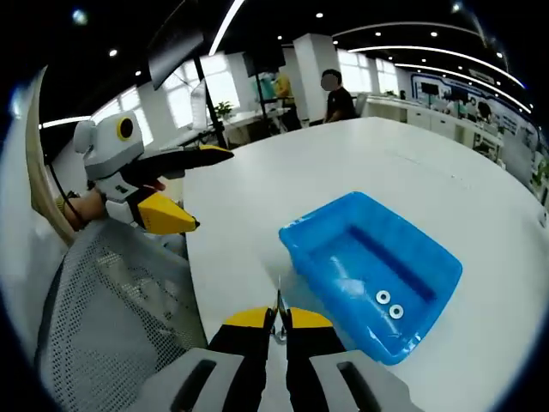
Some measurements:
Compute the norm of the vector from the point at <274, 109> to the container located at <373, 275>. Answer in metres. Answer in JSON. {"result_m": 2.181}
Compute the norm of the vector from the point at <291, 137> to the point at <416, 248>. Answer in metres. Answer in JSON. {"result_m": 0.644}
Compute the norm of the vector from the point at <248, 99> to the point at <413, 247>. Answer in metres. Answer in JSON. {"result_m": 4.413}
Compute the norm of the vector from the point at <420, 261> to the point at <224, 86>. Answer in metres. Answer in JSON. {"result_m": 4.403}
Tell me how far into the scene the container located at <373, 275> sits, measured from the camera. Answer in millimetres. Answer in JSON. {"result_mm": 176}
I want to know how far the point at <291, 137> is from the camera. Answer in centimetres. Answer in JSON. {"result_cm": 67.7}
